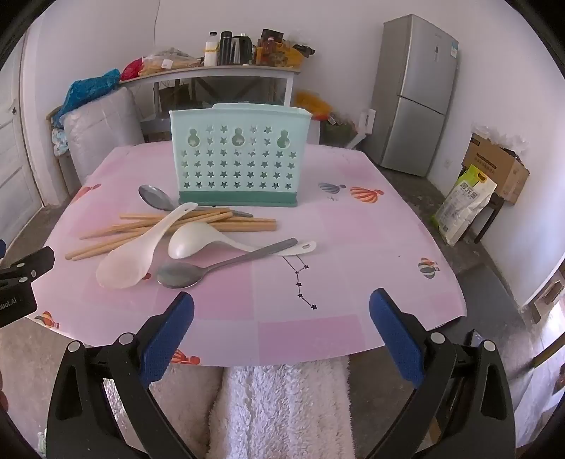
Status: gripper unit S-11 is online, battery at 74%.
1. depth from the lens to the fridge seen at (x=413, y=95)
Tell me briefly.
Maybe 137 cm.
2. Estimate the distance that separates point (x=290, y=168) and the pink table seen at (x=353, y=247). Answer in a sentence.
That's roughly 14 cm.
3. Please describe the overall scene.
A pink table with a balloon pattern holds a pale green and dark green basket, several spoons and a number of wooden sticks. Behind it are a shelf with assorted items and a silver refrigerator, while a cardboard box and a bag stand to the right. Dark gripper parts are visible in the foreground.
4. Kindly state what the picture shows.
The picture shows dark gripper parts in front of a pink table bearing a green basket, spoons and wooden sticks in a room with a refrigerator.
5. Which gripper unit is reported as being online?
The gripper unit reported as online is S-11.
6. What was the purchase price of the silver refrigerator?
The purchase price of the refrigerator cannot be determined from the photo.
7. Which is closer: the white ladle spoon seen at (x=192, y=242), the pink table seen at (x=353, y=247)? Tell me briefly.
the white ladle spoon
